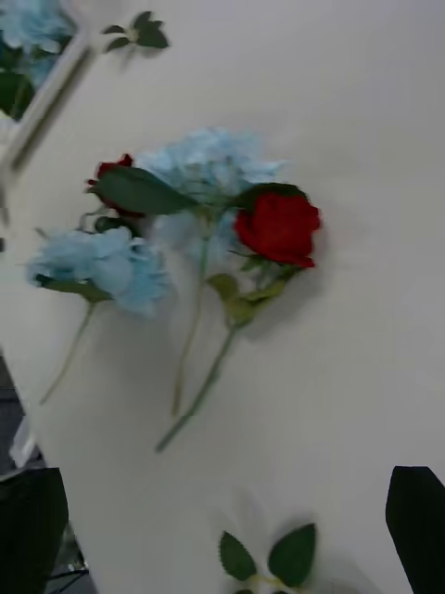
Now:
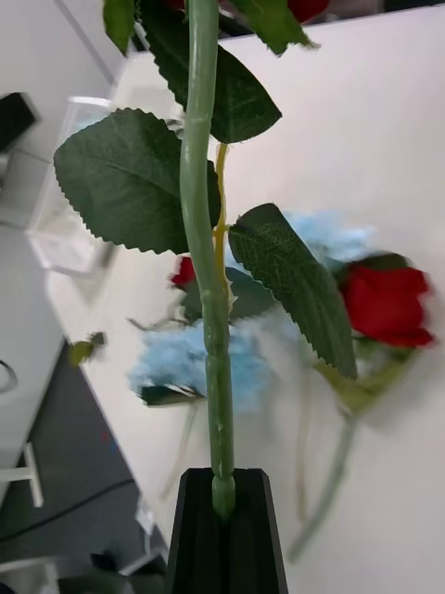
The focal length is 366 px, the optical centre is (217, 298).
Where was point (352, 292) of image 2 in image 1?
[256, 213]
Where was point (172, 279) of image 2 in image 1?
[90, 182]
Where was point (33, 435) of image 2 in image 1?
out of view
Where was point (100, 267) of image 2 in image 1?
[10, 170]
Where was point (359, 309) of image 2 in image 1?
[258, 228]
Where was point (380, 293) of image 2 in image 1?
[278, 216]
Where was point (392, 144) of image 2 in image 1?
[318, 98]
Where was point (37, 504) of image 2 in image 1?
out of view
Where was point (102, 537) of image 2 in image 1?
out of view
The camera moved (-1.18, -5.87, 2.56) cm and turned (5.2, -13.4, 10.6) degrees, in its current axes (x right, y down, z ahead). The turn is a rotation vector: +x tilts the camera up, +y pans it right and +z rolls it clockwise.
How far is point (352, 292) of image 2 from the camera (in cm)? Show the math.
In image 1: (256, 213)
Lens distortion: small
Without the rotation = (256, 213) rotated by (-5.2, 13.4, -10.6) degrees = (330, 230)
Shift in y = 230 - 292 = -62 px
Pixels from centre = 230 - 298 = -68 px
Depth = (focal length * move down - pixels from centre * move ahead) / shift = (366 * (-5.87) - (-68) * 2.56) / (-62) = (-2148.42 - (-174.08)) / (-62) = -1974.34 / (-62) = 31.8 cm
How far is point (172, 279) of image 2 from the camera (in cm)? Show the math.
In image 1: (90, 182)
Lens distortion: small
Without the rotation = (90, 182) rotated by (-5.2, 13.4, -10.6) degrees = (167, 239)
Shift in y = 239 - 279 = -40 px
Pixels from centre = 239 - 298 = -59 px
Depth = (focal length * move down - pixels from centre * move ahead) / shift = (366 * (-5.87) - (-59) * 2.56) / (-40) = (-2148.42 - (-151.04)) / (-40) = -1997.38 / (-40) = 49.9 cm
